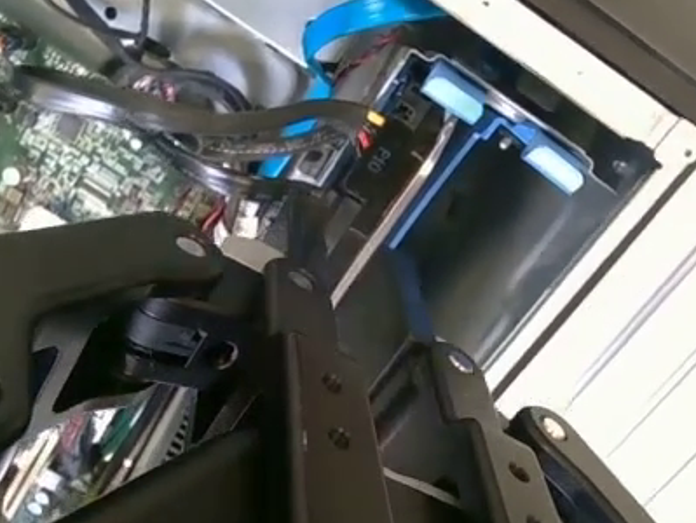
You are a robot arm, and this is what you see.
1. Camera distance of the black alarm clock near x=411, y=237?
Not visible
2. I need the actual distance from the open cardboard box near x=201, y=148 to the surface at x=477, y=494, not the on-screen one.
Open cardboard box not visible
